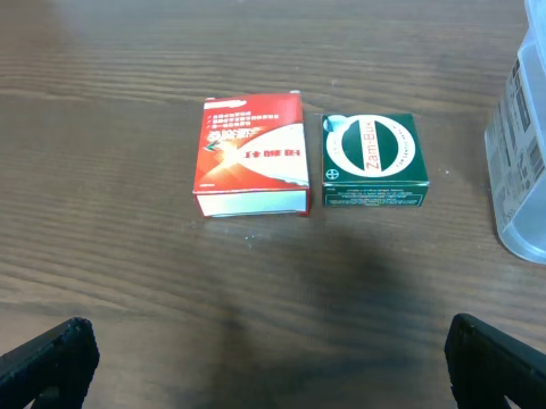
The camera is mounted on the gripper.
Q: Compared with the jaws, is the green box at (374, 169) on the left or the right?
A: Right
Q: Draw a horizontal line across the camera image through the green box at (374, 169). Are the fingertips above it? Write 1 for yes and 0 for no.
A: 0
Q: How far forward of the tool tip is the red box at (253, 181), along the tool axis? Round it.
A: 5 inches
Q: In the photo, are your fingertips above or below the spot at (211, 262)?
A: Below
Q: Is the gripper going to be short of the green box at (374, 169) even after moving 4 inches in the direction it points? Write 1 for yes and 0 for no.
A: 1
